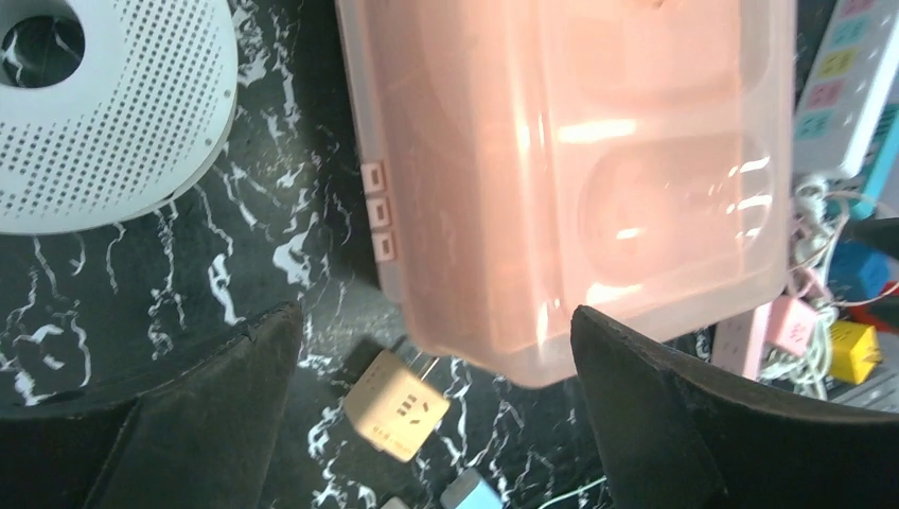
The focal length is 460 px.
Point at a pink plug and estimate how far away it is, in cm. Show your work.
Location: (794, 317)
Endpoints: (781, 349), (799, 299)
Size in pixels = sqrt((799 - 781)**2 + (349 - 299)**2) = 53 px
Physical size ~ 6.2 cm
Depth = focal length * physical size / size in pixels = 460 * 6.2 / 53 = 53.8 cm
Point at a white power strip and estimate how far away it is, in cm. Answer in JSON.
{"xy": [857, 60], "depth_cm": 53.8}
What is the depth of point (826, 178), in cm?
54.3
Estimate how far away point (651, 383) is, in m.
0.093
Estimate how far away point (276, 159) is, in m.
0.339
